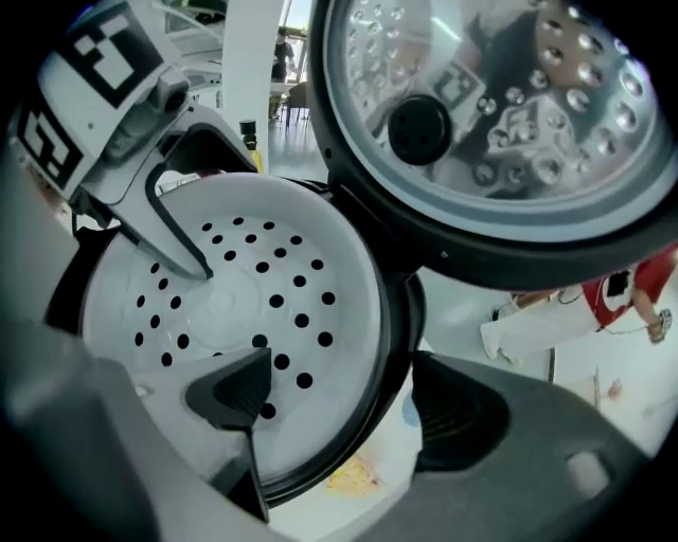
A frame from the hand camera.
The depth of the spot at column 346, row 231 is 105 mm.
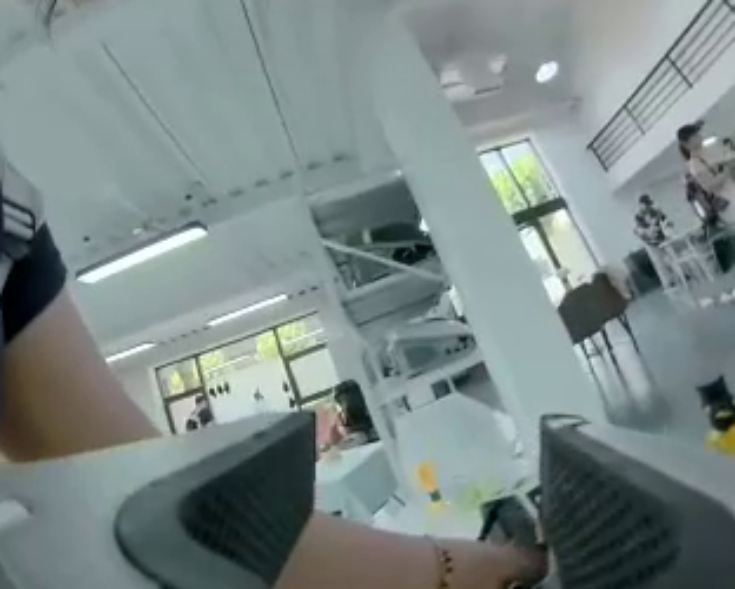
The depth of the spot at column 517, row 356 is 1068 mm.
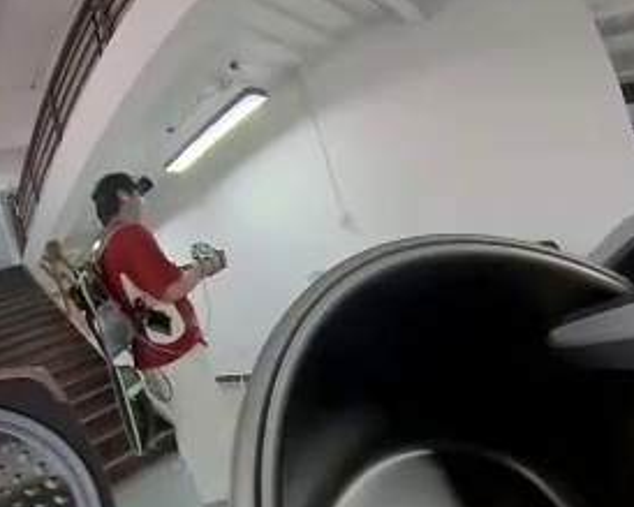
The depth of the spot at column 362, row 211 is 2658 mm.
